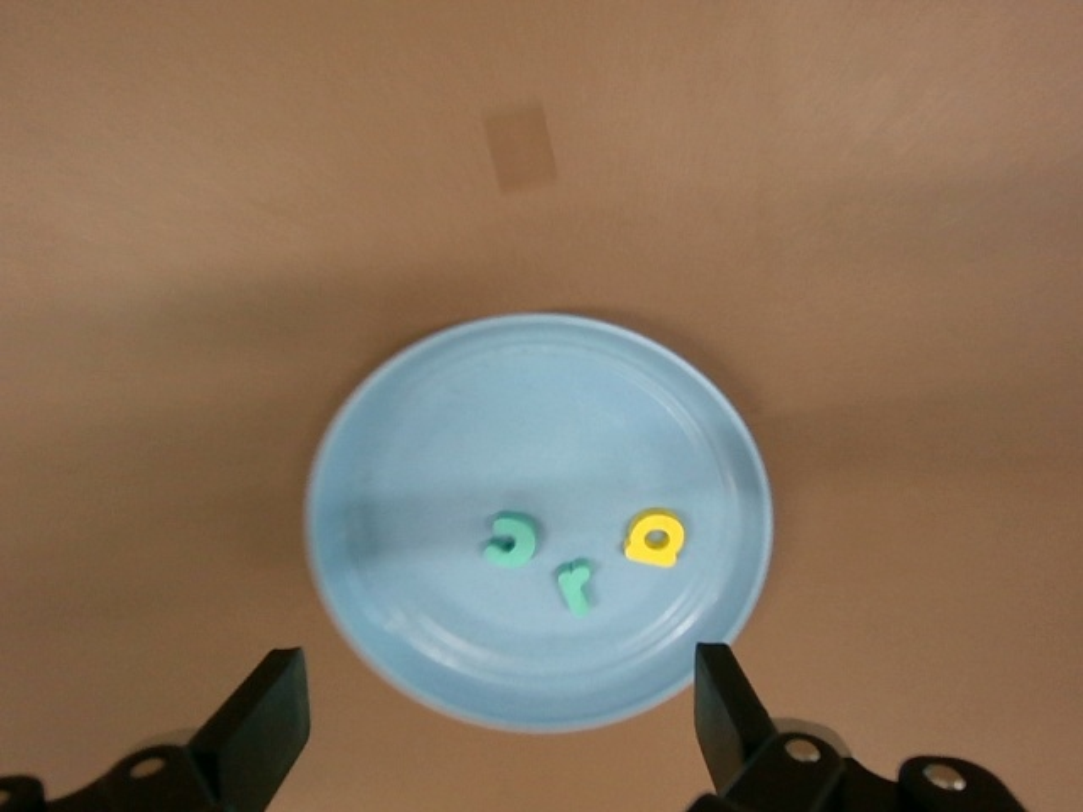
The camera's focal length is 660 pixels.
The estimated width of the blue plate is 20 cm.
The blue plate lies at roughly 29 cm from the camera.
